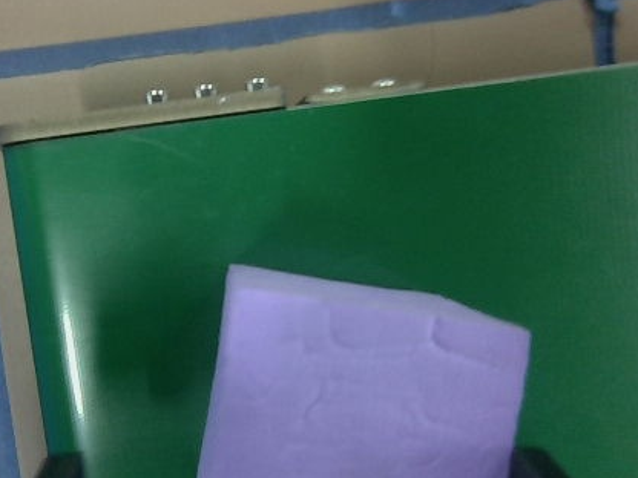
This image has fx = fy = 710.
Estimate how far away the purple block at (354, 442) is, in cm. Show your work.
Actual size ≈ 6.1 cm
Edge pixels: (207, 422), (508, 463)
Apparent size = √((508 - 207)² + (463 - 422)²) = 304 px
Depth = focal length · actual size / apparent size = 710 · 6.1 / 304 = 14.2 cm
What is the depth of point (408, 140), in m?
0.196
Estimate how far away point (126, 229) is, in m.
0.195
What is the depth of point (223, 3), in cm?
26.1
